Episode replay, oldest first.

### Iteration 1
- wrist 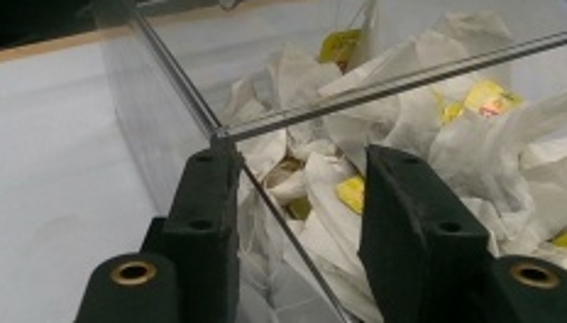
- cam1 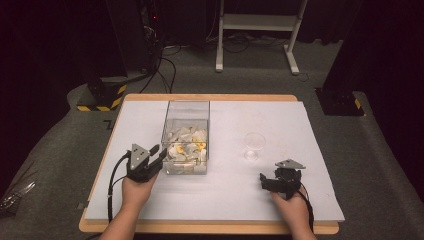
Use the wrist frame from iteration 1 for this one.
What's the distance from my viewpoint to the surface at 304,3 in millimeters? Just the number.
326

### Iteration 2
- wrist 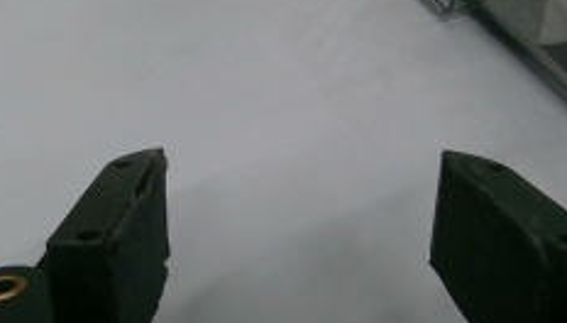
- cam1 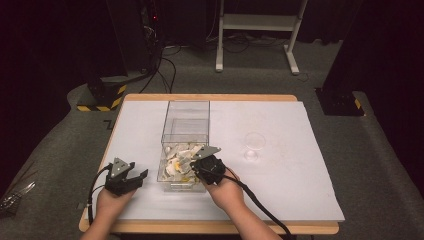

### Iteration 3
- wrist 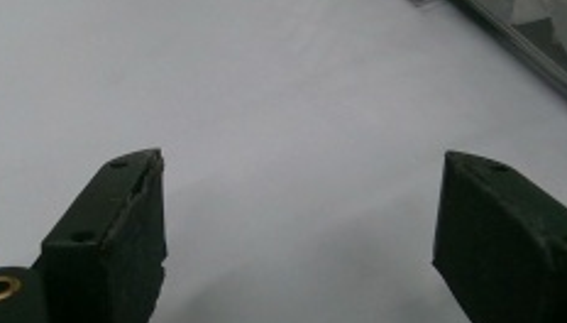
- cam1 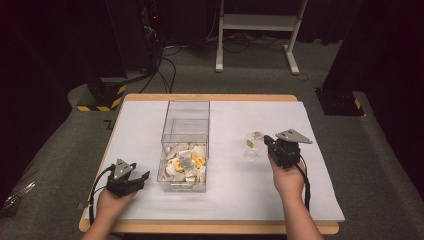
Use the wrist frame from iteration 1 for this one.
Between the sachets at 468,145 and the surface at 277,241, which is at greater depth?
sachets at 468,145
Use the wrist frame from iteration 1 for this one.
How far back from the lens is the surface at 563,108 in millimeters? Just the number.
180
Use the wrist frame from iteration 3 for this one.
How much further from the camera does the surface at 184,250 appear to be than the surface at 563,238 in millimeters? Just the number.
55
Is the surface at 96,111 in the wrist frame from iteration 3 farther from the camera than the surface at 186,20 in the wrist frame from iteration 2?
No
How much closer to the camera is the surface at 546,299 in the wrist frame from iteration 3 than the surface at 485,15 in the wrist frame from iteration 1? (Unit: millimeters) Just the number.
160
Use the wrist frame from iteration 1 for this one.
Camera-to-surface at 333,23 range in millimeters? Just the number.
336
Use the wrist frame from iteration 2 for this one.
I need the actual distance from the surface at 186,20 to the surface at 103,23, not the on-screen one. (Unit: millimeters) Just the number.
27
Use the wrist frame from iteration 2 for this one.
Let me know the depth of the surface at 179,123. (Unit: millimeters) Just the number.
146
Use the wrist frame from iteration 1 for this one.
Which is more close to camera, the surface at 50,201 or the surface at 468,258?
surface at 468,258
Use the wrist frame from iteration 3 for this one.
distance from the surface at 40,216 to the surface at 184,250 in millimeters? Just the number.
39
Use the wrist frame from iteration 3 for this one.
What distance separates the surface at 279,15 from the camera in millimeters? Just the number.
170
